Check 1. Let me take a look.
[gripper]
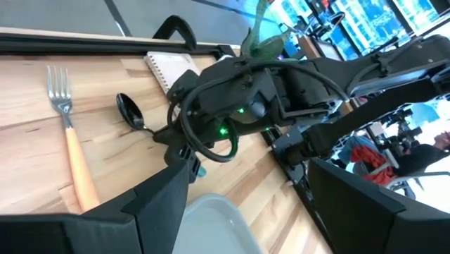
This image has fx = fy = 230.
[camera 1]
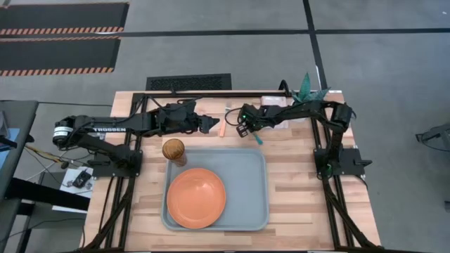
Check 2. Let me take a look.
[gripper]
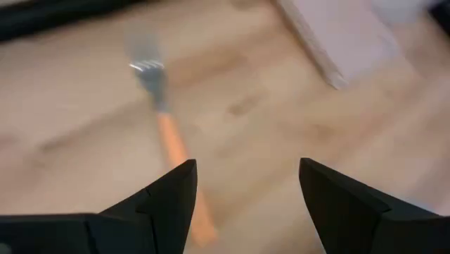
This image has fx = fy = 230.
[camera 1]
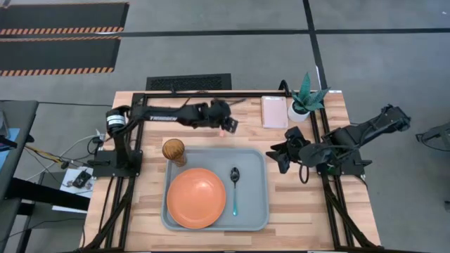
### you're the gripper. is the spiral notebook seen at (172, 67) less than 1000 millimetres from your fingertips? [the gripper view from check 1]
yes

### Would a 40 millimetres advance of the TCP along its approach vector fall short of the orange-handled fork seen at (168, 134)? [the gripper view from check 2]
yes

